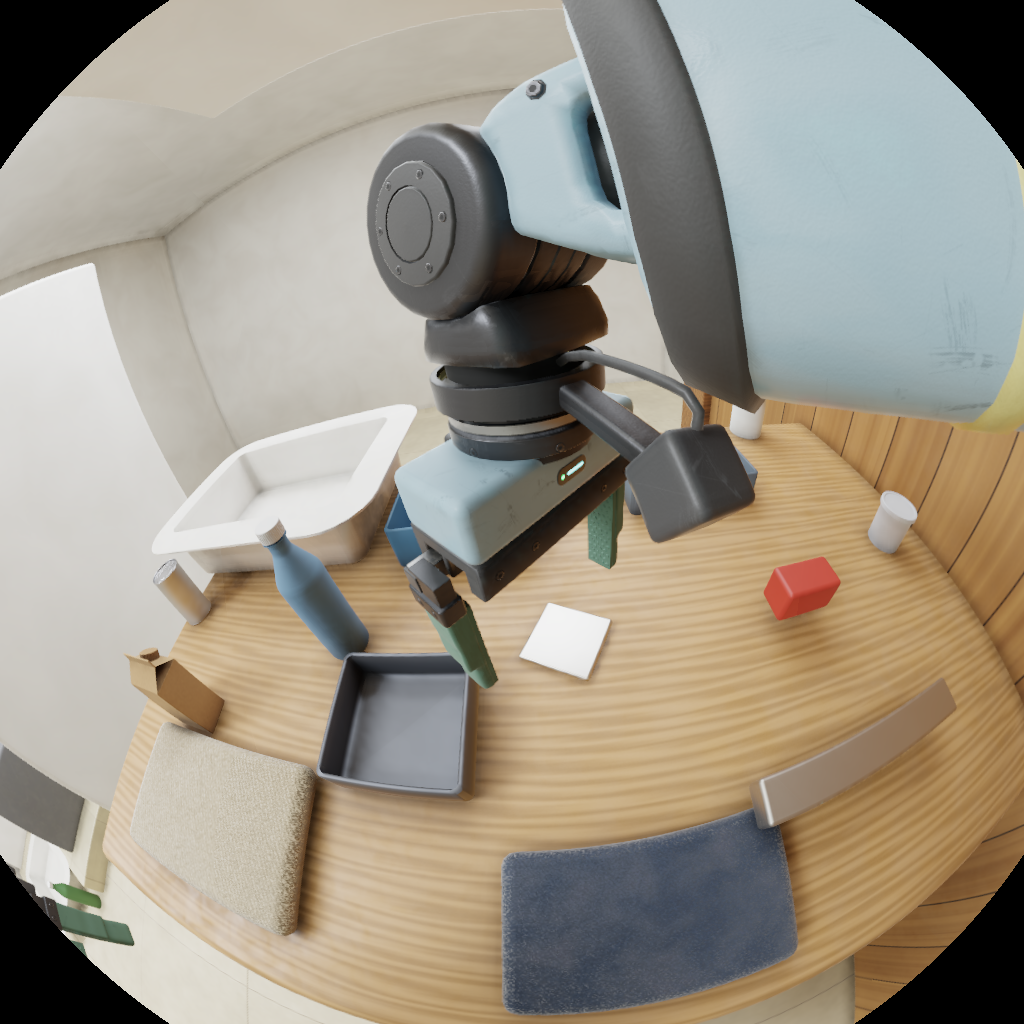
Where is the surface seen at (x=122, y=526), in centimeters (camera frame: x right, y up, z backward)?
(-128.4, -4.8, -73.8)

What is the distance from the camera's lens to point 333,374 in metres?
2.946

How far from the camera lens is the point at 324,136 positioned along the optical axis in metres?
1.579

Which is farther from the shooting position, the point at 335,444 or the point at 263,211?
the point at 263,211

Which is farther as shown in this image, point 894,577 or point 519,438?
point 894,577

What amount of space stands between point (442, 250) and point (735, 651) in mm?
472

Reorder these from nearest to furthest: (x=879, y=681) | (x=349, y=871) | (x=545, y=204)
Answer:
1. (x=545, y=204)
2. (x=349, y=871)
3. (x=879, y=681)

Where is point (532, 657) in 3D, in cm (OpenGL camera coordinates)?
(2.4, -17.0, -41.2)

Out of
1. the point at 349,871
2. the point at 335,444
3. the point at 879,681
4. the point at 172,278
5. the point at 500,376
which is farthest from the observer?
the point at 172,278

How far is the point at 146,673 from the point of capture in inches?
11.08

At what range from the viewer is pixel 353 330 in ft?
8.903

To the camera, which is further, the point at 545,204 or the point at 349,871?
the point at 349,871

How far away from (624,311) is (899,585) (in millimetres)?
2930

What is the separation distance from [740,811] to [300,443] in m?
1.041

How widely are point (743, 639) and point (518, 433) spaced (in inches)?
16.66

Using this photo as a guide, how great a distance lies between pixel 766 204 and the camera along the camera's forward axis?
0.024 meters

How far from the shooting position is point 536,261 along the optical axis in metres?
0.092

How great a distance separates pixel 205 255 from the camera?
202.2 centimetres

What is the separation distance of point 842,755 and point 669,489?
1.212ft

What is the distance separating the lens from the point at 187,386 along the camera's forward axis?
2534 millimetres

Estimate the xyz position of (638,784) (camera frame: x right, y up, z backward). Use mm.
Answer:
(124, -266, -280)

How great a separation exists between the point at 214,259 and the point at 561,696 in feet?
13.648

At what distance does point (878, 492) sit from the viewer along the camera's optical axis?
0.514 metres
